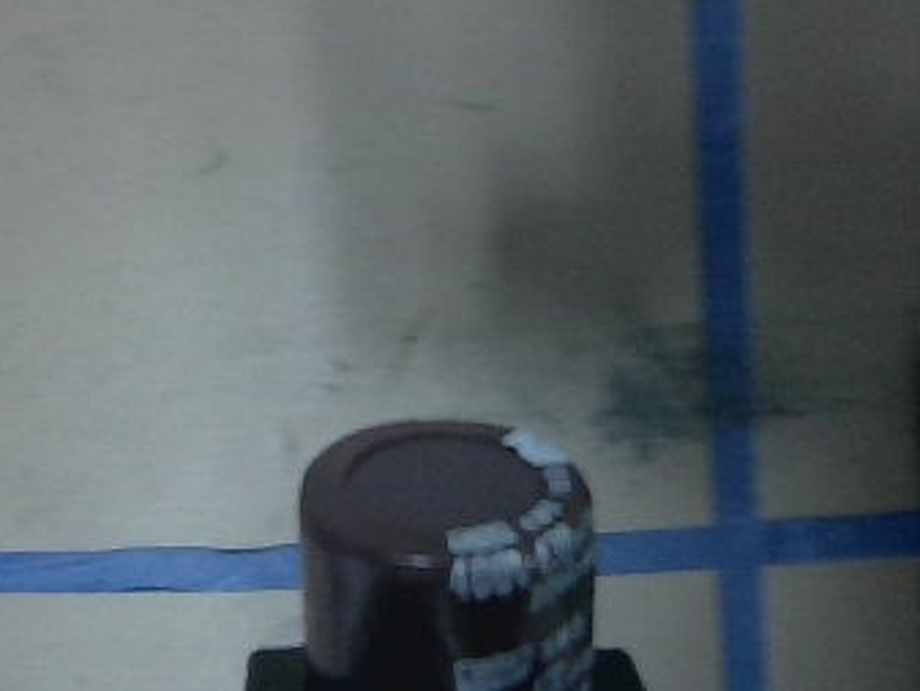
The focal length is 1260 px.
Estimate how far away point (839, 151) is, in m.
0.272
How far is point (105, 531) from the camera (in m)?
0.298
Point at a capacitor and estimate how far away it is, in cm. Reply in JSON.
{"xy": [449, 544], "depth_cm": 12.1}
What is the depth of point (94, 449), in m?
0.297
